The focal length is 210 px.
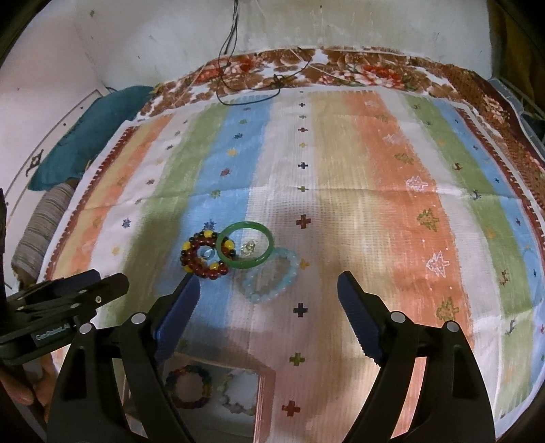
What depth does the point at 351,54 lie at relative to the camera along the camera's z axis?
0.554m

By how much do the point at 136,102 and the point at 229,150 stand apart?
69.6 centimetres

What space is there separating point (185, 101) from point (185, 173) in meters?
0.444

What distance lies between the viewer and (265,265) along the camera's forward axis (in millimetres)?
253

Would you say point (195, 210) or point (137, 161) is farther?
point (137, 161)

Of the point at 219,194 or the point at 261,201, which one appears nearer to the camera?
the point at 261,201

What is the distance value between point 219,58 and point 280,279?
0.933 m

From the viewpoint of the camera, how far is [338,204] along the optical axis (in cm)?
28.1

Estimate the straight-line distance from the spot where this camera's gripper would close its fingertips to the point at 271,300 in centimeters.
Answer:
11.1

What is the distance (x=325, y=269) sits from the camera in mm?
236

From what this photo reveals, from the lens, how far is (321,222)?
27.1 cm

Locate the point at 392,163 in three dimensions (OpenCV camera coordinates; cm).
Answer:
(21.0, -10.3, 31.1)

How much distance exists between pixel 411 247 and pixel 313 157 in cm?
21.7

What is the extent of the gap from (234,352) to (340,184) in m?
0.269

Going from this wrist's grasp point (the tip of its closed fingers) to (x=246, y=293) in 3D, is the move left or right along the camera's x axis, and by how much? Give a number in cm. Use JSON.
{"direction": "left", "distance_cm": 3.2}

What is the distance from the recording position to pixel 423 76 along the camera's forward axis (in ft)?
1.527

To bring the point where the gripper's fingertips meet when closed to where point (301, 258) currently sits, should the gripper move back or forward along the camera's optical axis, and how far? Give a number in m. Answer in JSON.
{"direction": "forward", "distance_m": 0.120}

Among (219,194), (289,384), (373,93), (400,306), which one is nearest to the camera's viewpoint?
(289,384)

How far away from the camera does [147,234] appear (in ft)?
1.039

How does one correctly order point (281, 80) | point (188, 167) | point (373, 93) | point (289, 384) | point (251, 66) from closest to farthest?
point (289, 384)
point (188, 167)
point (373, 93)
point (281, 80)
point (251, 66)

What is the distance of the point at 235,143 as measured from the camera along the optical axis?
1.360 ft

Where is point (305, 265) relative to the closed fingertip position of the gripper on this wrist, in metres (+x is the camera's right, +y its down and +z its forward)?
(0.039, 0.015, 0.114)

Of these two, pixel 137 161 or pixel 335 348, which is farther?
pixel 137 161

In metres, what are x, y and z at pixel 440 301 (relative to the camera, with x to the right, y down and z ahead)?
(0.207, 0.097, 0.180)

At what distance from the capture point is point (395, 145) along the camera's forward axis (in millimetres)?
339

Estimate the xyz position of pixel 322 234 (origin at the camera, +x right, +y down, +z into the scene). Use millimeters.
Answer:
(64, 15, 261)

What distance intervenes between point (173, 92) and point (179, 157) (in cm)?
51.9
